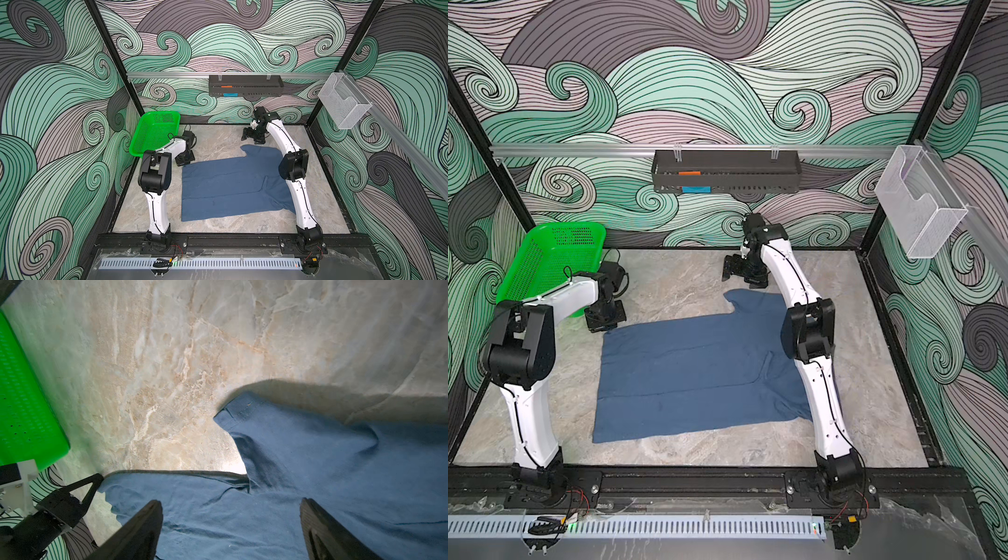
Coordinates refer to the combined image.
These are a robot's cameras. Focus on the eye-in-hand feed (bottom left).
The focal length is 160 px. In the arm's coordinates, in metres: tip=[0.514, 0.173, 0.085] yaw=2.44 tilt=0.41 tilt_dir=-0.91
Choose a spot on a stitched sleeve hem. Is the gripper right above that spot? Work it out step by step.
Stitched sleeve hem: at (242, 413)
Where the gripper would land: (259, 443)
Offset right in the picture ≈ -0.017 m
Offset up in the picture ≈ 0.030 m
Picture right, in the arm's axes = (cos(yaw), sin(yaw)) = (cos(2.44), sin(2.44)) = (-0.764, 0.645)
Picture up, in the arm's axes = (-sin(yaw), cos(yaw)) = (-0.645, -0.764)
Move = offset right × picture right + offset up × picture up = -0.017 × (-0.764, 0.645) + 0.030 × (-0.645, -0.764) = (-0.006, -0.034) m
Goal = tip + move = (0.514, 0.173) + (-0.006, -0.034) = (0.508, 0.139) m
Distance to move = √((-0.006)² + (-0.034)²) = 0.035 m
Lined up (within 0.02 m)? 0.035 ≥ 0.02, so no
